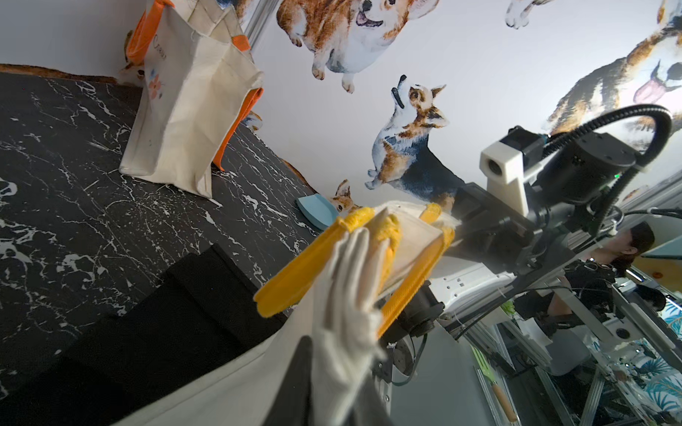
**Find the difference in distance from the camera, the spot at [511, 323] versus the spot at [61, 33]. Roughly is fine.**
Depth difference is 812 mm.

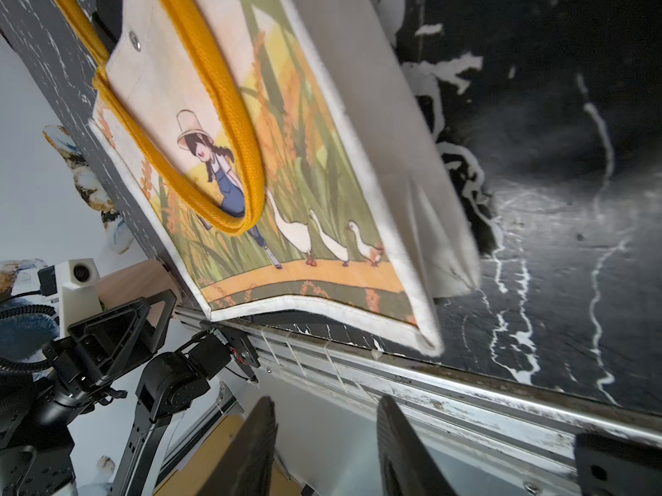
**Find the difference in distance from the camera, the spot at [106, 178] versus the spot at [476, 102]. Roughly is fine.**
Depth difference is 443 mm.

